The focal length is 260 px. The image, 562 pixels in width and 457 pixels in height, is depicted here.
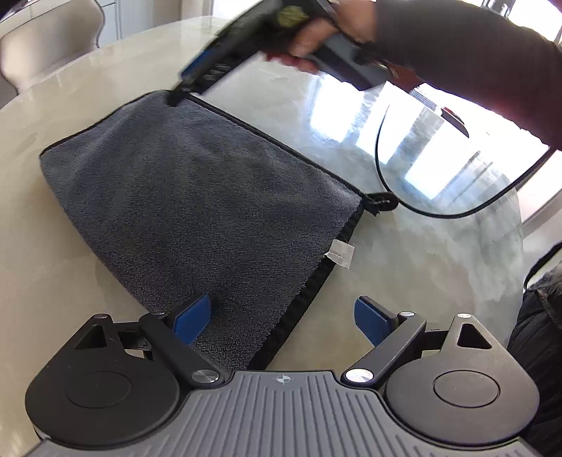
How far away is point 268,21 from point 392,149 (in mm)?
213

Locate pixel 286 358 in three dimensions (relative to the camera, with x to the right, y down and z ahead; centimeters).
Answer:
(0.3, 7.7, 15.5)

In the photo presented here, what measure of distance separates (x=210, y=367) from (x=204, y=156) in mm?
186

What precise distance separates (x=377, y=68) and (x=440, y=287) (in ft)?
0.67

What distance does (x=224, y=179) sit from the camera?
203 mm

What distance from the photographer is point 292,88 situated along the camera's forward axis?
323 millimetres

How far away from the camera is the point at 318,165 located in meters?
0.25

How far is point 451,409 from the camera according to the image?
0.133 feet

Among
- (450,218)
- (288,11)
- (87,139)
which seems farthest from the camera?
(450,218)

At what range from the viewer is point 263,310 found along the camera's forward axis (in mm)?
162

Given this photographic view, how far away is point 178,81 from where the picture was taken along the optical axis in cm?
29.3

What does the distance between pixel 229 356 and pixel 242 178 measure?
134 millimetres

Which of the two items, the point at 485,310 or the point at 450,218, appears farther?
the point at 450,218

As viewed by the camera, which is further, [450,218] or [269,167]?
[450,218]

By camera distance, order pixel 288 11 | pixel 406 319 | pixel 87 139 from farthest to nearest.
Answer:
pixel 87 139 > pixel 288 11 > pixel 406 319

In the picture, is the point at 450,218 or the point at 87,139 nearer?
the point at 87,139

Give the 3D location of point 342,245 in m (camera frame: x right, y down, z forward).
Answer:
(0.046, 0.006, 0.197)

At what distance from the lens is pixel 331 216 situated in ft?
0.68

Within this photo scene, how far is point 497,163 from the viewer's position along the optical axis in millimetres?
391

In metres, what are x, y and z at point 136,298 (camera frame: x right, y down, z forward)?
(-0.092, 0.038, 0.145)

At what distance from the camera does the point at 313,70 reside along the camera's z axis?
20.8 centimetres

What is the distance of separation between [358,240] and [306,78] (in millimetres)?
286

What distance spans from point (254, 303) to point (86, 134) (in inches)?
9.06
